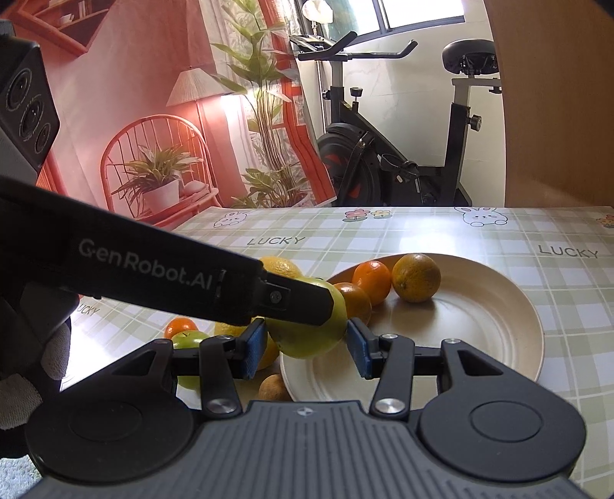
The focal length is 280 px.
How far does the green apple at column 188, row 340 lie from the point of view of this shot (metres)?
About 0.197 meters.
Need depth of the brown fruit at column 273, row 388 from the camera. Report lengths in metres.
About 0.170 meters.
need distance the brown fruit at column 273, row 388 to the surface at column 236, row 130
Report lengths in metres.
About 1.034 meters.
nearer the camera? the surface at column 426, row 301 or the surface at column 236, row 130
The surface at column 426, row 301.
